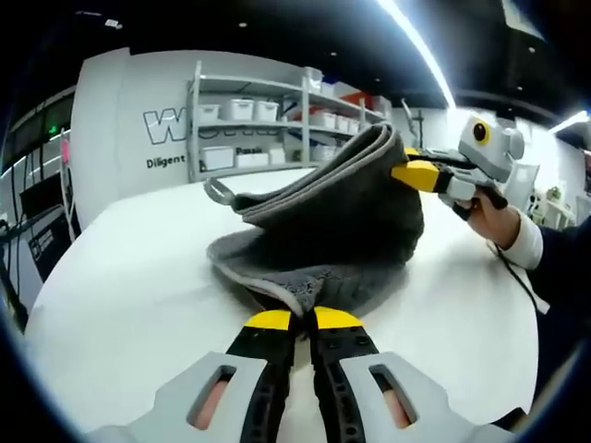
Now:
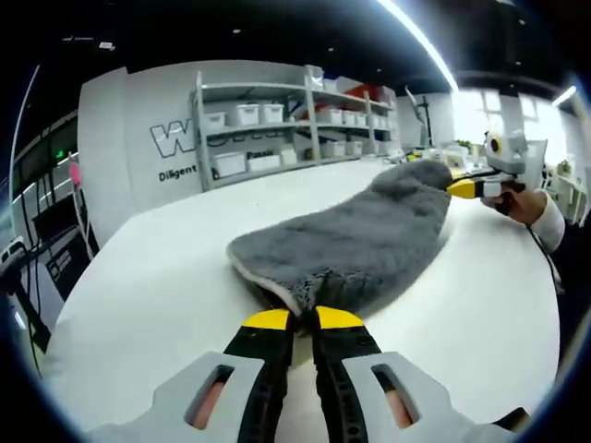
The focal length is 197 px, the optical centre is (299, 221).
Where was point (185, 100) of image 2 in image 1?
[181, 88]
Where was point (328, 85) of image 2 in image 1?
[325, 89]
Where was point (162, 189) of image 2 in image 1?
[149, 176]
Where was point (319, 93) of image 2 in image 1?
[315, 96]
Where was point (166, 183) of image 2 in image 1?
[153, 170]
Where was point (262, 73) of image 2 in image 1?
[262, 70]
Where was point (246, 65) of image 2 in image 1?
[246, 60]
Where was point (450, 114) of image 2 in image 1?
[443, 131]
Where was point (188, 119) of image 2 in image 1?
[182, 108]
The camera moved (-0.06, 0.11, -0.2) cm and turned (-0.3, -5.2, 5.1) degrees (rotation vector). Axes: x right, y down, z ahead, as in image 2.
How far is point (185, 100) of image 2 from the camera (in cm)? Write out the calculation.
In image 1: (181, 88)
Lens distortion: too large to triangulate
Depth ≈ 194.5 cm
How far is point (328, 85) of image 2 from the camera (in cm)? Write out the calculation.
In image 1: (325, 89)
Lens distortion: too large to triangulate
Depth ≈ 258.6 cm
